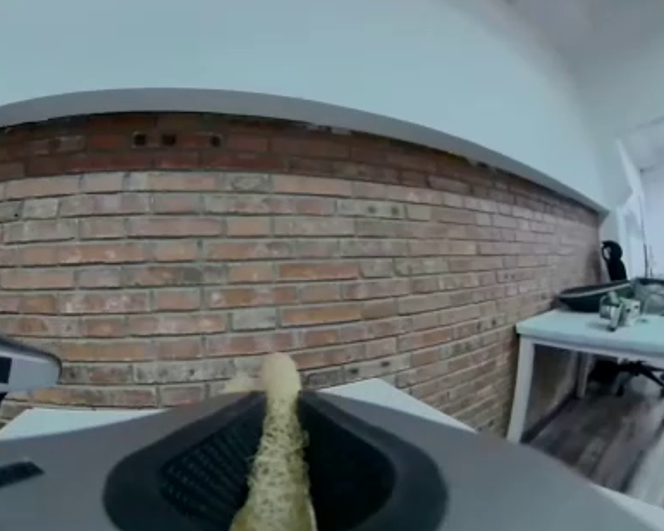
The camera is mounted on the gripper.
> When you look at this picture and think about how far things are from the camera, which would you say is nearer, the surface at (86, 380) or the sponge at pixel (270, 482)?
The sponge at pixel (270, 482).
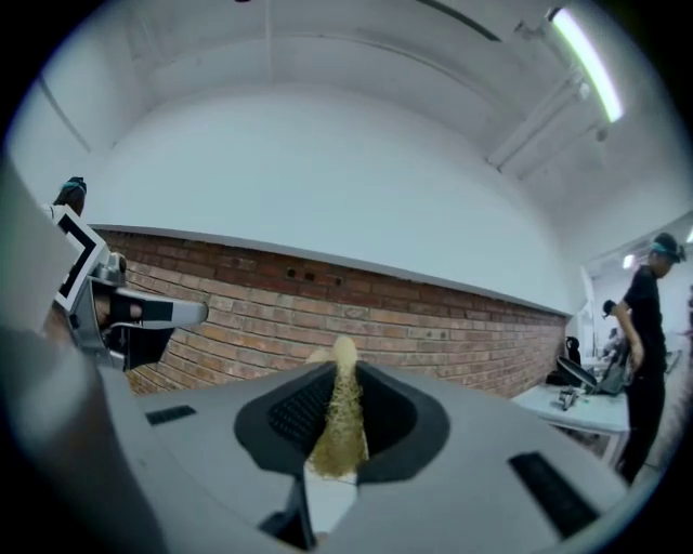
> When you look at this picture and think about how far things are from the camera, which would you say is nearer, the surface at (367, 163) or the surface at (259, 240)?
The surface at (259, 240).
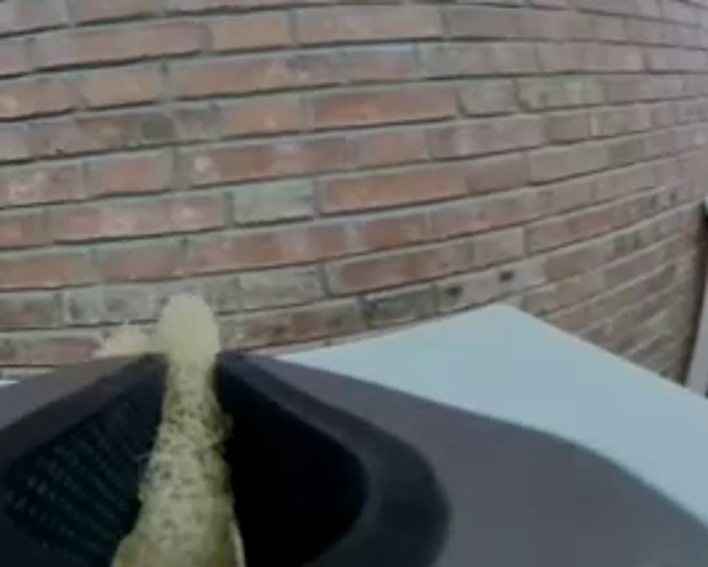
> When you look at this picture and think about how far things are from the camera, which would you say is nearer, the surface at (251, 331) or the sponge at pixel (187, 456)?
The sponge at pixel (187, 456).
